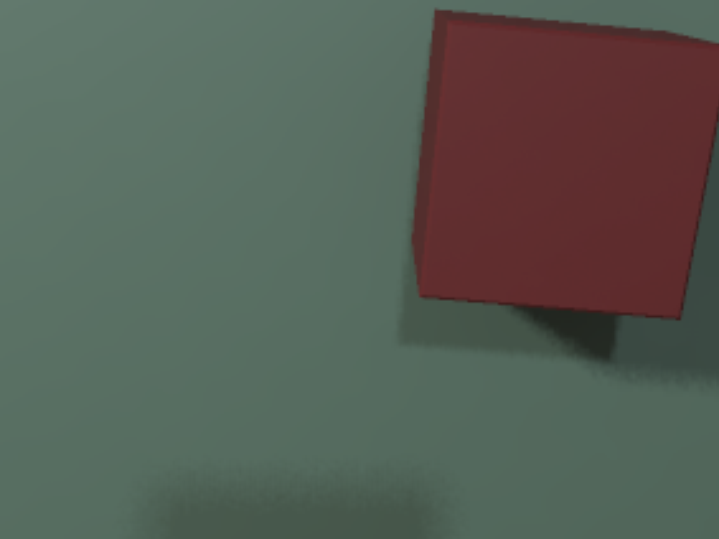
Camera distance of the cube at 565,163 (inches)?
8.3 inches
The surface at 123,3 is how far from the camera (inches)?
10.0 inches
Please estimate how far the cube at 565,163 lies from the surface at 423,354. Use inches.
3.0 inches
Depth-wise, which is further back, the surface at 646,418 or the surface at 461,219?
The surface at 646,418
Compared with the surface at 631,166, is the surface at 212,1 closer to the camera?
No
